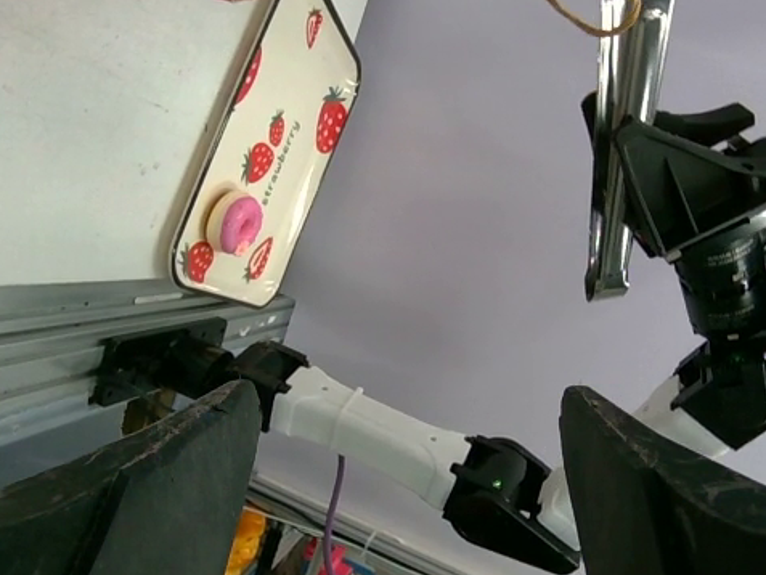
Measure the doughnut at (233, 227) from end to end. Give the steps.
Actual size ≈ 6.3 cm
Opposite edges: (225, 251), (244, 193)
Size in pixels = √((244 - 225)² + (251 - 193)²) = 61 px
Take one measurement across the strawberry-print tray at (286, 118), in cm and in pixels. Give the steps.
Actual size ≈ 35.6 cm
Opposite edges: (214, 293), (332, 4)
Size in pixels = √((332 - 214)² + (293 - 4)²) = 312 px
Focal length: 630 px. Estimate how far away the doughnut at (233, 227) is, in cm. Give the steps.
Depth = focal length × actual size / size in pixels = 630 × 6.3 / 61 = 65.1 cm
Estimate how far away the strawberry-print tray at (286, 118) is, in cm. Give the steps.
Depth = focal length × actual size / size in pixels = 630 × 35.6 / 312 = 71.9 cm
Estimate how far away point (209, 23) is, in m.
0.55
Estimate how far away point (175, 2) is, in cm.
49.8
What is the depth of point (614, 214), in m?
0.38
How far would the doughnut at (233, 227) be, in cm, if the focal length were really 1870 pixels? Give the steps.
Depth = focal length × actual size / size in pixels = 1870 × 6.3 / 61 = 193.1 cm
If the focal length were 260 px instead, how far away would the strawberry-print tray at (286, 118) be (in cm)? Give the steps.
Depth = focal length × actual size / size in pixels = 260 × 35.6 / 312 = 29.7 cm
